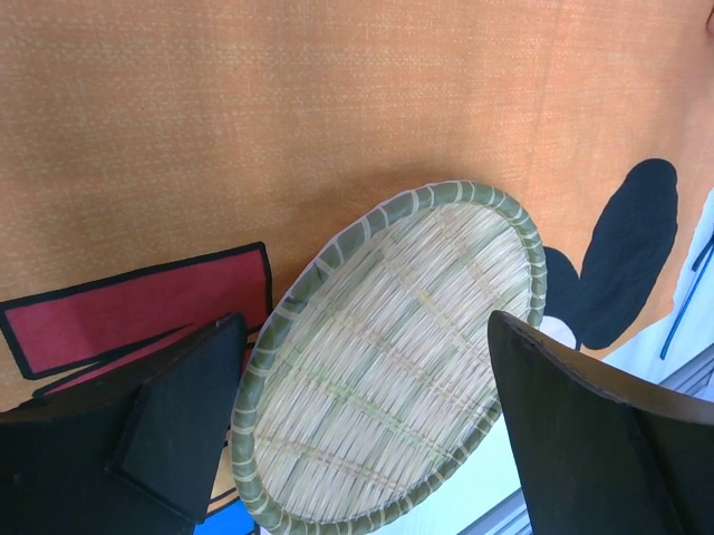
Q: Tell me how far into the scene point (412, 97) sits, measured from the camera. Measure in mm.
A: About 160 millimeters.
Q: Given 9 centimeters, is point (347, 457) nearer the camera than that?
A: no
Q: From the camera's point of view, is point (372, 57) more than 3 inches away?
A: yes
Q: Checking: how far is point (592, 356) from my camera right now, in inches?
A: Maybe 14.4 inches.
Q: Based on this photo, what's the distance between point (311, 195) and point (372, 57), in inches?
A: They're about 2.0 inches apart.
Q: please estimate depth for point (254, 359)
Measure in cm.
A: 14.0 centimeters.
